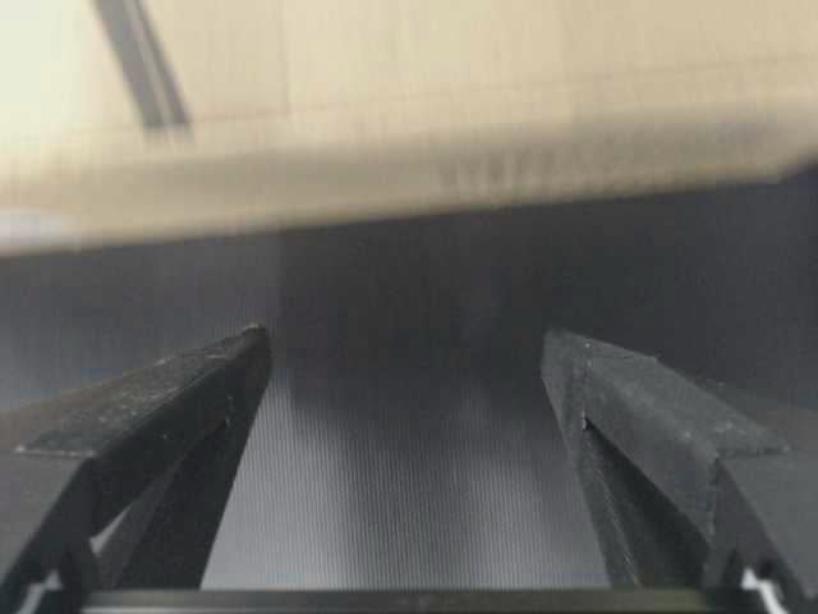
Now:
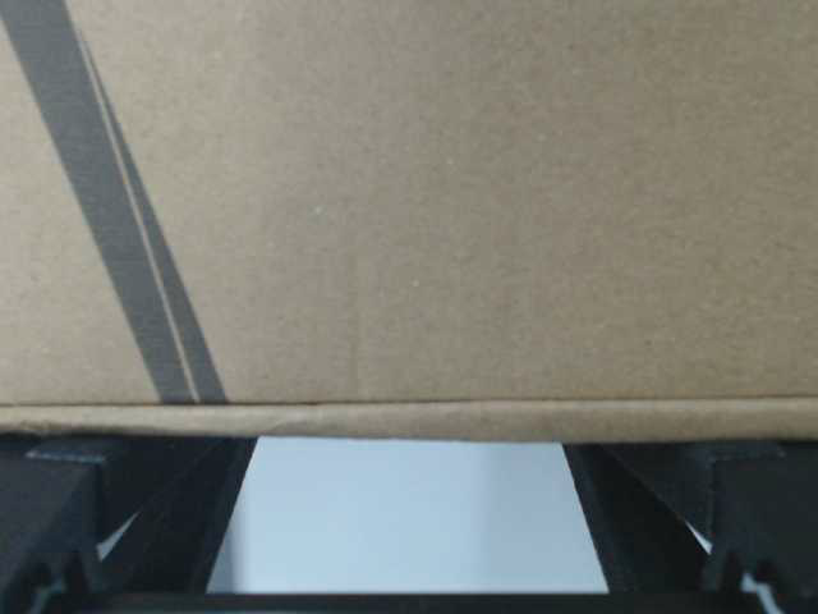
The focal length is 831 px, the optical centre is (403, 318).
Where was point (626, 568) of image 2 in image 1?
on the gripper
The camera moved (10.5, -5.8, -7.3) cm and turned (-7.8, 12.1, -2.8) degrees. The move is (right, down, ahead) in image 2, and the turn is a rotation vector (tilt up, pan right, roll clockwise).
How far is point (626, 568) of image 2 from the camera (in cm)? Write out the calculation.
Match in image 1: it moves with the camera, so can't triangulate
Estimated depth ≈ 12.1 cm
